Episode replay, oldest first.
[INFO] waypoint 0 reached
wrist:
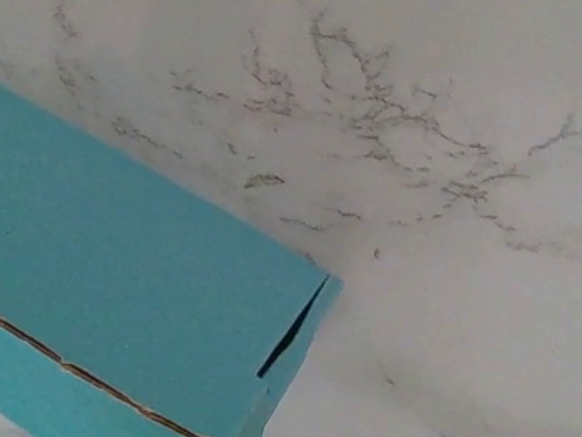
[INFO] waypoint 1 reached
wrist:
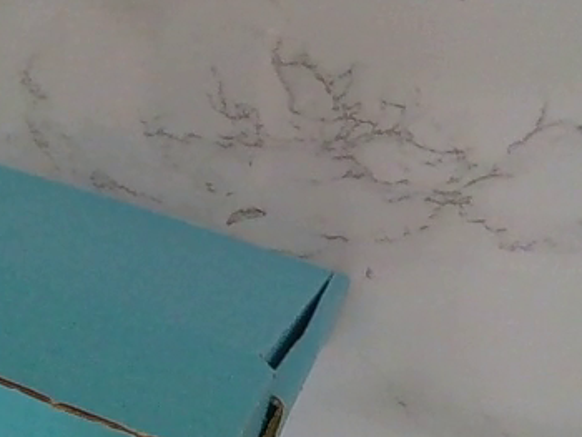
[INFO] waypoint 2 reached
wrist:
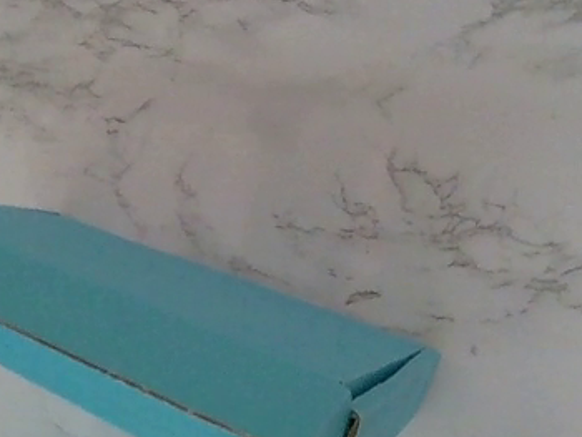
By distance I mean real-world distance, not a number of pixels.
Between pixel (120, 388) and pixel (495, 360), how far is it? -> About 6.5 inches, straight-line.
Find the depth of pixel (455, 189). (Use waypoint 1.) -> 9.1 inches.
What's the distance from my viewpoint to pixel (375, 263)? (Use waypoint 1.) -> Approximately 9.2 inches.
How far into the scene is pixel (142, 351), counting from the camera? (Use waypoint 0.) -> About 4.6 inches from the camera.
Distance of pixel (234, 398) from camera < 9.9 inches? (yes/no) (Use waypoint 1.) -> yes
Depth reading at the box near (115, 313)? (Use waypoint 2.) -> About 6.8 inches.
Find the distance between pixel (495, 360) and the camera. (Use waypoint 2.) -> Depth: 10.4 inches.
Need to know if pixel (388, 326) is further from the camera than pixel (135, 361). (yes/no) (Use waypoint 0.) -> yes
